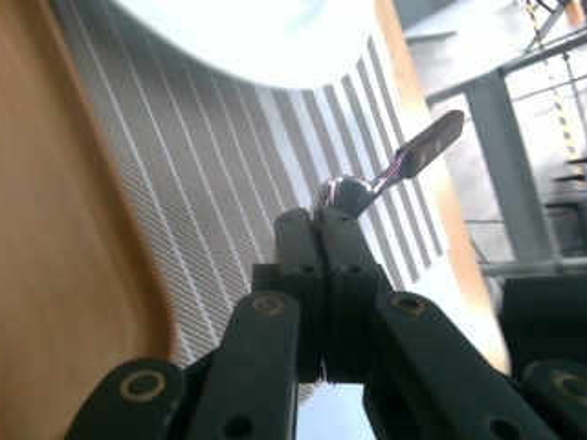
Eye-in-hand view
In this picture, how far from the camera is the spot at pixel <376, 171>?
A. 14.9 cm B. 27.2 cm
B.
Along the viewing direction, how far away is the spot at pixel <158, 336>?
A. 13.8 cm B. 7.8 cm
A.
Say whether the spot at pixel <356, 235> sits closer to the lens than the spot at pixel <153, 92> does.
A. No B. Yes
B.
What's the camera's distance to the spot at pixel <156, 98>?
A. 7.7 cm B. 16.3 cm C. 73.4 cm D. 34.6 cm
B.
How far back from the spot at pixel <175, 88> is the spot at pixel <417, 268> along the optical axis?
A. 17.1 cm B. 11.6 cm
B.
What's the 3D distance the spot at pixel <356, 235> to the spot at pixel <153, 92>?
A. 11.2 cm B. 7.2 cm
A.
